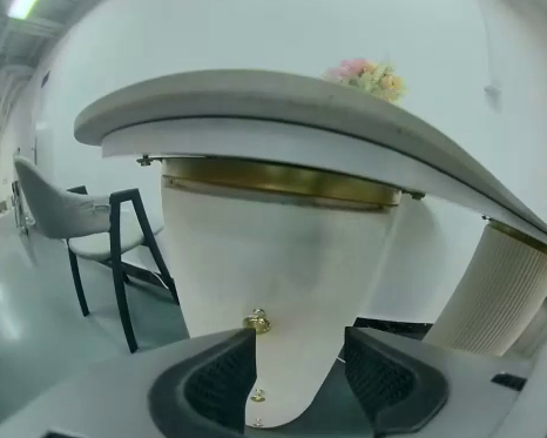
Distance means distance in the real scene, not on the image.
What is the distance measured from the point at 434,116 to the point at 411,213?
40.9 centimetres

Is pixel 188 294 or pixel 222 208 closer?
pixel 222 208

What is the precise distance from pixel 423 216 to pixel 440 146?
71.5cm

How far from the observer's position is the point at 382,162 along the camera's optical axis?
7.4 cm

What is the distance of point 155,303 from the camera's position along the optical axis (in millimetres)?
853

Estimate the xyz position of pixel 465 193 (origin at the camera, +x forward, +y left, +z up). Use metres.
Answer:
(0.084, -0.134, 0.024)

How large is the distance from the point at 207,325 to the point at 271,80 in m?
0.225

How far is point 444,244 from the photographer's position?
0.549 metres

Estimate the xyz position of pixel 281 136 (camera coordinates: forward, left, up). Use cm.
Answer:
(7.2, -0.3, 3.4)

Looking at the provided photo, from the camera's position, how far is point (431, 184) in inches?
3.19

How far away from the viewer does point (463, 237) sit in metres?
0.516

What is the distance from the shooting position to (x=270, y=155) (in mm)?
76

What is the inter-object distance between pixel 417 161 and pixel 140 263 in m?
1.384

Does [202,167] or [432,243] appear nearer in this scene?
[202,167]

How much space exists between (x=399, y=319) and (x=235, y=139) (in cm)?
105.8

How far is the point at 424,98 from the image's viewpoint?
483mm

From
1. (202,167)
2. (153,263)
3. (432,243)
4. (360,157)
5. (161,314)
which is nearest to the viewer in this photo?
(360,157)

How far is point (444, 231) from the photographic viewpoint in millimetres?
539

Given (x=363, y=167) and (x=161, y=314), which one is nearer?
(x=363, y=167)

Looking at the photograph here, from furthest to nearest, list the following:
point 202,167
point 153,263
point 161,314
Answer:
point 153,263, point 161,314, point 202,167

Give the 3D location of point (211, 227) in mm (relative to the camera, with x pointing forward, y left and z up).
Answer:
(158, 55, -7)

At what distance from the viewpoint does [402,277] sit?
637mm

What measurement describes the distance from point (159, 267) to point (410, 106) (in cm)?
126.6
